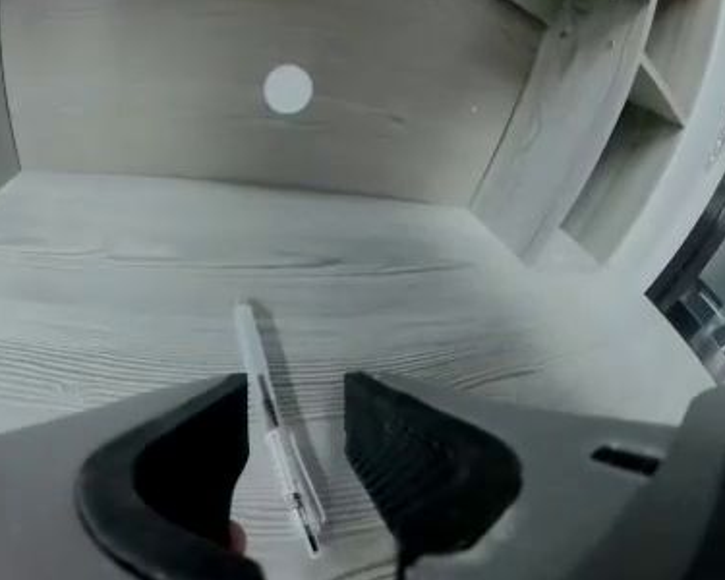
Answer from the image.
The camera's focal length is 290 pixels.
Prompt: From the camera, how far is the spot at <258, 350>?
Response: 0.167 metres

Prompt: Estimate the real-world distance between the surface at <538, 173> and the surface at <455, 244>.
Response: 0.141 metres

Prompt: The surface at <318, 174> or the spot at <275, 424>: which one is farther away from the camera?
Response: The surface at <318, 174>

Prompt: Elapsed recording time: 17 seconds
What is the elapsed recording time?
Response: The elapsed recording time is 17 seconds.

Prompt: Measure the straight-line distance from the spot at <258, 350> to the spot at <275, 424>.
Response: 0.045 metres

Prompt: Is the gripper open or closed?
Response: The gripper is open.

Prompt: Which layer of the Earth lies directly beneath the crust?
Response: The mantle lies directly beneath the Earth's crust.

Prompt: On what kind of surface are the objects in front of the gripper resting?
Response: On a pale wood-grain surface.

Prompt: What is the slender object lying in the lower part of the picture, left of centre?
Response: A pen.

